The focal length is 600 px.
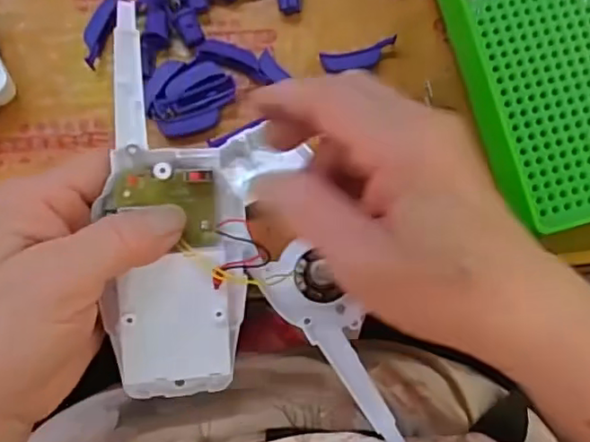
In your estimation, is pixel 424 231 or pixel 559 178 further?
pixel 559 178

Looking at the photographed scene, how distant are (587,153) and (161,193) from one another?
22.6cm

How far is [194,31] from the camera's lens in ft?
1.071

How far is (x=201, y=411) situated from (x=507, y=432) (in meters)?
0.163

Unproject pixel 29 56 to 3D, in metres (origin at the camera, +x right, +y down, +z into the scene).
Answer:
(-0.141, -0.088, 0.330)

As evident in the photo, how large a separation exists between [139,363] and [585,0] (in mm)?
306

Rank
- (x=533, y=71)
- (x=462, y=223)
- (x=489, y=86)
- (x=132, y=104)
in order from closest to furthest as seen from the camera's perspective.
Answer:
1. (x=462, y=223)
2. (x=132, y=104)
3. (x=489, y=86)
4. (x=533, y=71)

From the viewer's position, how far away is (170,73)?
32.2cm

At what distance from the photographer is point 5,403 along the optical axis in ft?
0.715

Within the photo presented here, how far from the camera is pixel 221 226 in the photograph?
272 mm

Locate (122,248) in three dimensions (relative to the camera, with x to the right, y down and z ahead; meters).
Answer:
(-0.066, 0.011, 0.231)

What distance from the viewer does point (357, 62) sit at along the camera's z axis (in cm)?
33.1

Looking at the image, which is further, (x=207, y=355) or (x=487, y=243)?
(x=207, y=355)

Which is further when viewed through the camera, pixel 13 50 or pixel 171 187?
pixel 13 50

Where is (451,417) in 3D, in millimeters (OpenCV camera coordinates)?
(83, 105, 311)

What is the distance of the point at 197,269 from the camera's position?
258mm

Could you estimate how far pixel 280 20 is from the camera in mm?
342

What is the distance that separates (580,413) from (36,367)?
205 millimetres

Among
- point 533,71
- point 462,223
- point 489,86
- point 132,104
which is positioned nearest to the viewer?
point 462,223

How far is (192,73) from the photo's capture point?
1.058 ft

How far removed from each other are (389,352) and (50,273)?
0.657ft

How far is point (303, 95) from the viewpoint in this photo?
23.7cm

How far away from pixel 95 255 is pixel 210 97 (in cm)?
12.9
